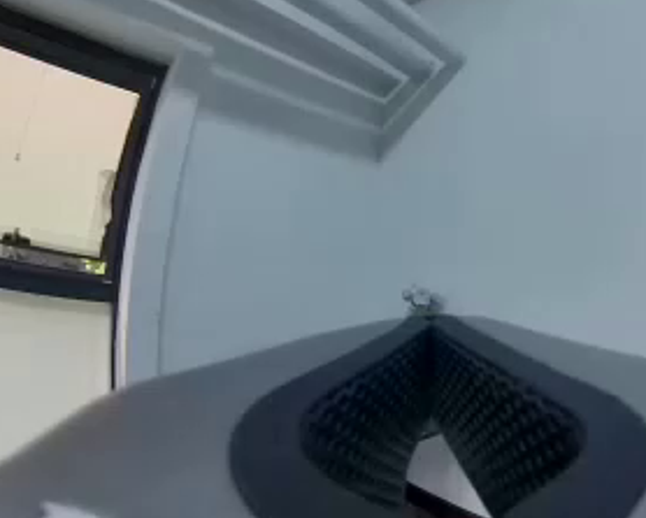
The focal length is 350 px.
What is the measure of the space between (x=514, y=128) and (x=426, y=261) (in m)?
0.674

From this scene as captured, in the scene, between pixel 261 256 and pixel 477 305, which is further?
pixel 261 256

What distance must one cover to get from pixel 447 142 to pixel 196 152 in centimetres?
101.4

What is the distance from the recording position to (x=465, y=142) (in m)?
1.318

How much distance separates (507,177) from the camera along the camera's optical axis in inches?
45.54

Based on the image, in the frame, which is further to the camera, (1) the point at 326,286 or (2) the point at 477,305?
(1) the point at 326,286

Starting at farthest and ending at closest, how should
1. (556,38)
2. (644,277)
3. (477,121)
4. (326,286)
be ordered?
(326,286), (477,121), (556,38), (644,277)

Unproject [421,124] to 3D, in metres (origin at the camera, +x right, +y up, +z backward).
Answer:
(0.452, 0.632, -1.535)

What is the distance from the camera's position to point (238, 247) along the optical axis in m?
1.381

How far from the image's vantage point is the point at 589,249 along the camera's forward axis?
91.4cm

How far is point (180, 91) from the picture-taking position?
1.142 metres

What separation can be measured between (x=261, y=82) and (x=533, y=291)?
131.8 centimetres

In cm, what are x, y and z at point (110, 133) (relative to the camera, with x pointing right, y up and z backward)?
(-85.1, 42.6, -129.8)

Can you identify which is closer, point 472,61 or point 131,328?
point 131,328

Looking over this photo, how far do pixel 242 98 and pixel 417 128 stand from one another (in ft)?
2.665

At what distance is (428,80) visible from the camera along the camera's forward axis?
1.503 m

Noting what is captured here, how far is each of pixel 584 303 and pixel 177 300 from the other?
52.51 inches

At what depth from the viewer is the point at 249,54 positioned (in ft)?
4.272

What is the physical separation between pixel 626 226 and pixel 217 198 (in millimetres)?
1391

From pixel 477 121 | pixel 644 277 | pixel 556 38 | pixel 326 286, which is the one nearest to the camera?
pixel 644 277

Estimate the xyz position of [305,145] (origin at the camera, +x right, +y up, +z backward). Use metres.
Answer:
(-0.090, 0.483, -1.497)

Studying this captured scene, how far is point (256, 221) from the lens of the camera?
1.409 metres

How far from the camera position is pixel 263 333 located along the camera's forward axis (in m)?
1.463
